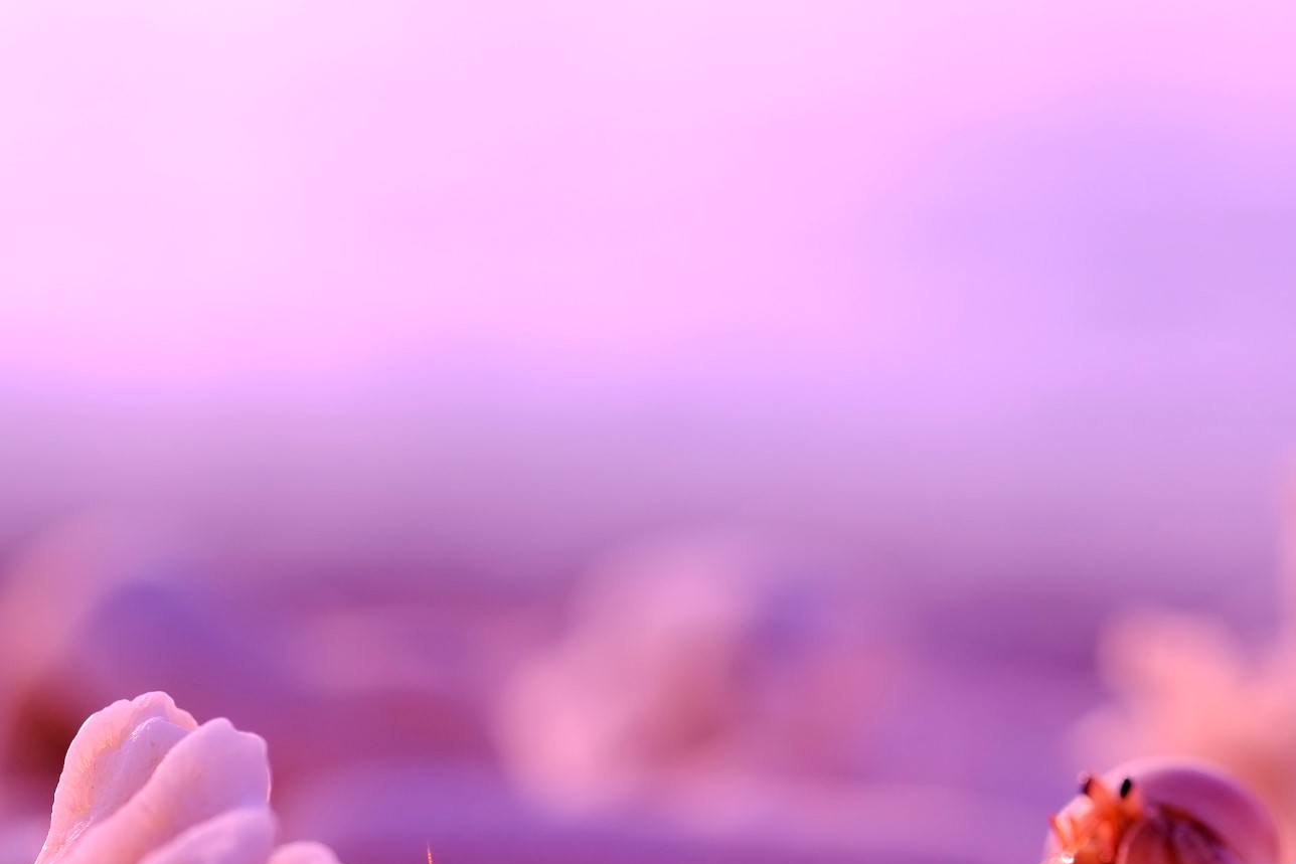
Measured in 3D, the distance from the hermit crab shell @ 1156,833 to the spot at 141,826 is 7.4 cm.
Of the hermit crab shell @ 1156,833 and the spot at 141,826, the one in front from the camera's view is the spot at 141,826.
